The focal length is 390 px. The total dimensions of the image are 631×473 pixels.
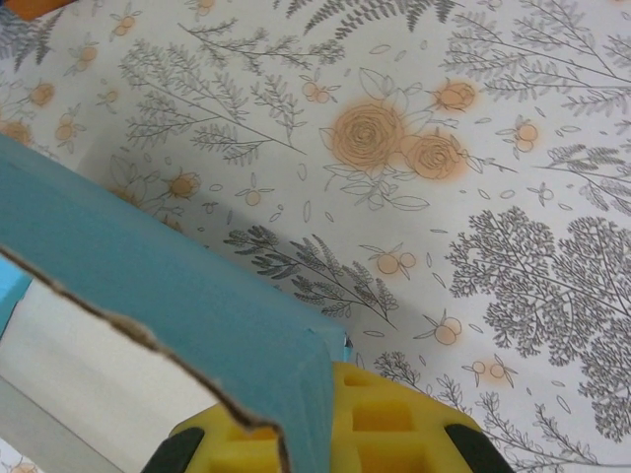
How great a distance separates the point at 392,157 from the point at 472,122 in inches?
1.95

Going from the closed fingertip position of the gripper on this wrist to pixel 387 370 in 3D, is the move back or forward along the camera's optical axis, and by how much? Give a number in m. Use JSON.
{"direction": "forward", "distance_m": 0.111}

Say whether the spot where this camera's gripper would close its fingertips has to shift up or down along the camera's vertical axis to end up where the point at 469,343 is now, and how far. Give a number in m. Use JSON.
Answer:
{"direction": "down", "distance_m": 0.020}

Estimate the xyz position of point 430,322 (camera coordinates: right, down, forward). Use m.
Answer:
(0.060, 0.046, 0.205)

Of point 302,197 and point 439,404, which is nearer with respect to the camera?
point 439,404

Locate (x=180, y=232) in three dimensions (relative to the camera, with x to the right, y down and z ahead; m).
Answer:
(-0.086, -0.003, 0.239)

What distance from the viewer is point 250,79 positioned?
0.821 feet

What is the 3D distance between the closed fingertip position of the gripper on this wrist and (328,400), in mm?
22

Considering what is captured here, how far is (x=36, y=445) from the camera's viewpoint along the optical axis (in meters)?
0.23

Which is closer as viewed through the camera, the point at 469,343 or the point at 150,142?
the point at 469,343

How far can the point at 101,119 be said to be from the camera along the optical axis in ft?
0.87

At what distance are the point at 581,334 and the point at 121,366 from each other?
0.25 m

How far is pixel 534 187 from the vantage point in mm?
208

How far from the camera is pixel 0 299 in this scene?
23.9 cm

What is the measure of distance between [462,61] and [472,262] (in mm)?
120

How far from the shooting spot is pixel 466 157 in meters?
0.22

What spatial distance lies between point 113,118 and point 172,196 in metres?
0.08

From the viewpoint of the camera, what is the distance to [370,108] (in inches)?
9.15

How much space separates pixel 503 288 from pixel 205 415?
178 millimetres

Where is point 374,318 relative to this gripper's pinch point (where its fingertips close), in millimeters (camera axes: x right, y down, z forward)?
(29, 10, 117)

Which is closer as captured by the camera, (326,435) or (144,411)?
(326,435)

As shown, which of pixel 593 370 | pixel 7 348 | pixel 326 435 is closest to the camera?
pixel 326 435

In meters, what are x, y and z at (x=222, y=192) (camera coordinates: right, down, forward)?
(-0.060, -0.027, 0.239)

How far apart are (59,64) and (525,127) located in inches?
12.63

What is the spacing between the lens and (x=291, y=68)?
24.7 centimetres

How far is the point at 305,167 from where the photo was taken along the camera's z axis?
23.3cm

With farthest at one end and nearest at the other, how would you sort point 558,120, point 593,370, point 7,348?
point 7,348 → point 558,120 → point 593,370
